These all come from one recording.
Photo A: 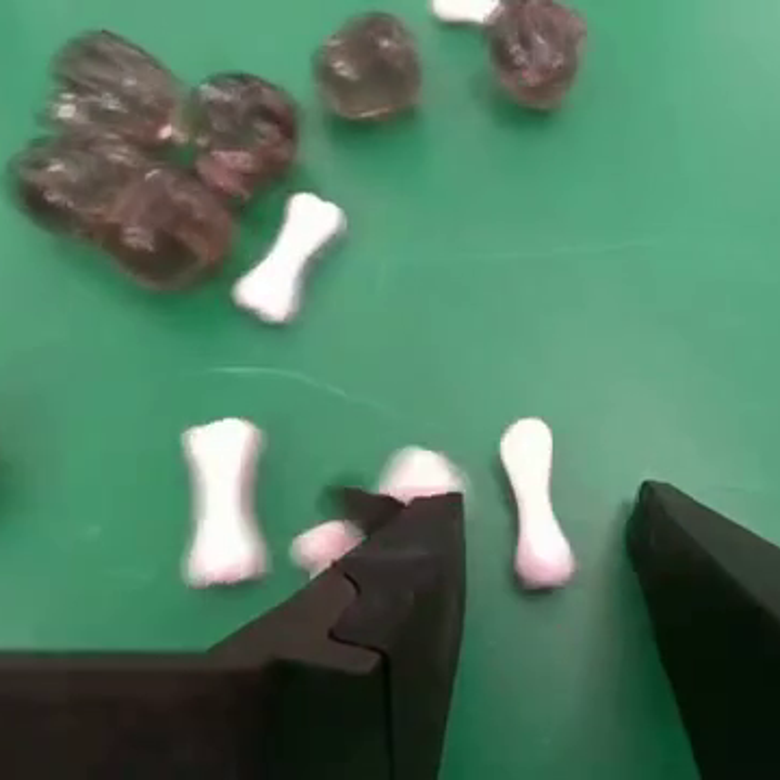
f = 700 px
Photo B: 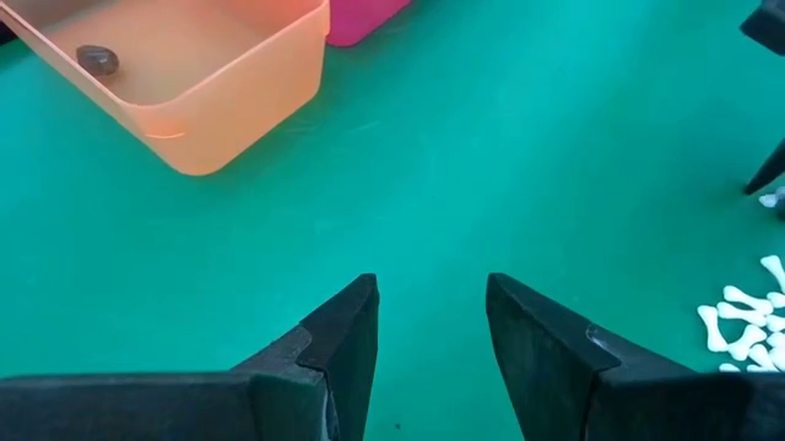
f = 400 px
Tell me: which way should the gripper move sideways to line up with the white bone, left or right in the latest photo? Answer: right
